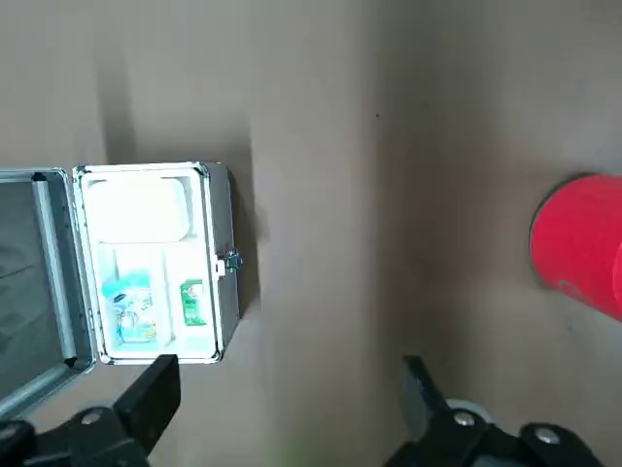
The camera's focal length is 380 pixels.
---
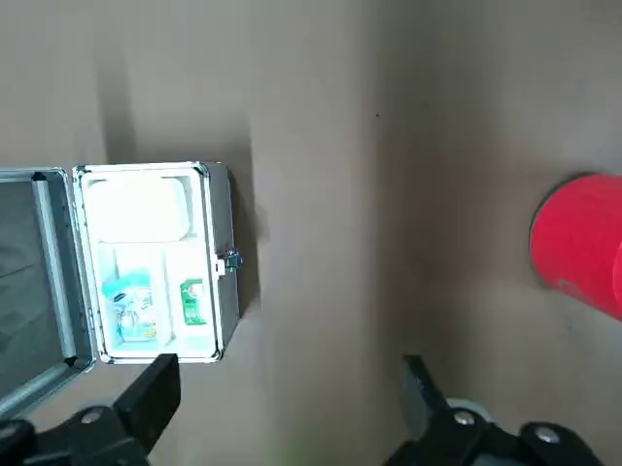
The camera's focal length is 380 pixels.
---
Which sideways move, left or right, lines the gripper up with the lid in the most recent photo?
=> left
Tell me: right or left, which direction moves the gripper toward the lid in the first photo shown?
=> left
